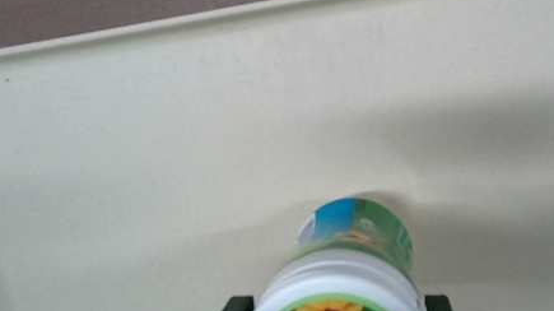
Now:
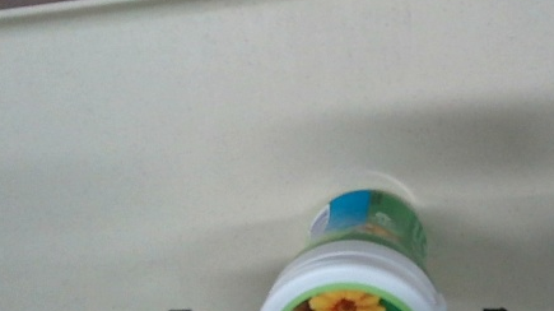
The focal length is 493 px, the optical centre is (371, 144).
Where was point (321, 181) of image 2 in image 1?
[311, 184]
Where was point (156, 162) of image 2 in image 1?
[162, 173]
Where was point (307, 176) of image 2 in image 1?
[298, 180]
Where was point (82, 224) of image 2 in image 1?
[99, 232]
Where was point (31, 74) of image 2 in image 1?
[48, 99]
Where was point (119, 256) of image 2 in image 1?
[133, 259]
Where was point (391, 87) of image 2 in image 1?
[369, 97]
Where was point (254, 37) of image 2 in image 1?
[245, 58]
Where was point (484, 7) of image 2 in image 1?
[448, 23]
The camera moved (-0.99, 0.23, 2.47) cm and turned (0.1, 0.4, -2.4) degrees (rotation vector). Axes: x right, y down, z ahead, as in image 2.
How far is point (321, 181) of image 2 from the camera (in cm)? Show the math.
Same point in image 1: (311, 184)
Lens distortion: small
Corrected for the turn = (311, 184) rotated by (-0.1, -0.4, 2.4) degrees = (306, 182)
Shift in x = 306 − 321 = -15 px
Pixels from centre = 306 − 371 = -65 px
Depth = (focal length × move right − pixels from centre × move ahead) / shift = (493 × (-0.99) − (-65) × 2.47) / (-15) = (-488.07 − (-160.55)) / (-15) = -327.52 / (-15) = 21.8 cm
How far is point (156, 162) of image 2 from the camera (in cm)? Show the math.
Same point in image 1: (162, 173)
Lens distortion: small
Corrected for the turn = (162, 173) rotated by (-0.1, -0.4, 2.4) degrees = (157, 165)
Shift in y = 165 − 162 = 3 px, too small to triangulate
Depth ≈ 21.6 cm
